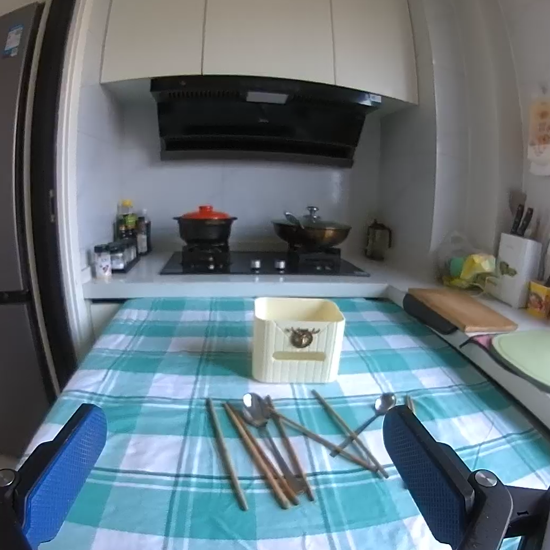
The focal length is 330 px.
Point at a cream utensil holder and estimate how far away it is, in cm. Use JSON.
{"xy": [298, 337], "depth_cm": 55.7}
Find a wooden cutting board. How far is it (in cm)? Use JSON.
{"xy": [466, 313], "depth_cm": 73.7}
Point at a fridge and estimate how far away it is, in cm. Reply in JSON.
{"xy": [1, 392], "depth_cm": 101.9}
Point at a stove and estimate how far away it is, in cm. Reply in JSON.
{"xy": [194, 259], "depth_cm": 122.3}
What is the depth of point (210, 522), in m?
0.312
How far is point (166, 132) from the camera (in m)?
1.206
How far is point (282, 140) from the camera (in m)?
1.279
